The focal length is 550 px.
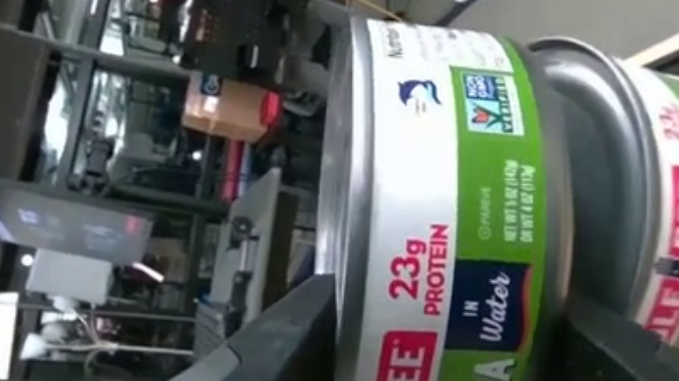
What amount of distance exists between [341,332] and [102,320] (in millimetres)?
3438

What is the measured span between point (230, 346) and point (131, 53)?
387.8 cm

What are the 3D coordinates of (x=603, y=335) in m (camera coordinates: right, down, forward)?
(0.036, 0.020, 0.073)

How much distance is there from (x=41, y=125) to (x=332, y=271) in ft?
12.089

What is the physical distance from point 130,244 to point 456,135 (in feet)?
3.842

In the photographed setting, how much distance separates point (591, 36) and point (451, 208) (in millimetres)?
1914

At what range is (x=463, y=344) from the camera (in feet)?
0.261

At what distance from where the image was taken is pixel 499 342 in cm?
8.0

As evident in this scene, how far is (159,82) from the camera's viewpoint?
3.639 metres

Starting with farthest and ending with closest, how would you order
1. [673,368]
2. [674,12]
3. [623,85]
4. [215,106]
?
[215,106], [674,12], [623,85], [673,368]

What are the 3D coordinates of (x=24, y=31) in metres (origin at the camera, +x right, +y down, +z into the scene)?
(-1.857, -0.942, 3.402)

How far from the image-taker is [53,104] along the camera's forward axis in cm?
346.4

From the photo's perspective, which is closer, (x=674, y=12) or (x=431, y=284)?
(x=431, y=284)

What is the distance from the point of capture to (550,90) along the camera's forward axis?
8.7 cm

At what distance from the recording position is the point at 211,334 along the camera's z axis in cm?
117.4

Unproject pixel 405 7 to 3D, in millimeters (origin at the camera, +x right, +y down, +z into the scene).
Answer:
(396, -1076, 3241)

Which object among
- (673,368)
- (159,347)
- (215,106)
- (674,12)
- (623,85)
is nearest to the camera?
(673,368)

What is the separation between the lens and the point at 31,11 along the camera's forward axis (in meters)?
3.451

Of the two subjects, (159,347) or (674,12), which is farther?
(159,347)

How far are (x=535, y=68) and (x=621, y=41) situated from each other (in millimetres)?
1779

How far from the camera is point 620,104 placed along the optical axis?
9.8cm

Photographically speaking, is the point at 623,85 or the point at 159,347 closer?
the point at 623,85

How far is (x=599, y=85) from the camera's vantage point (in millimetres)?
103
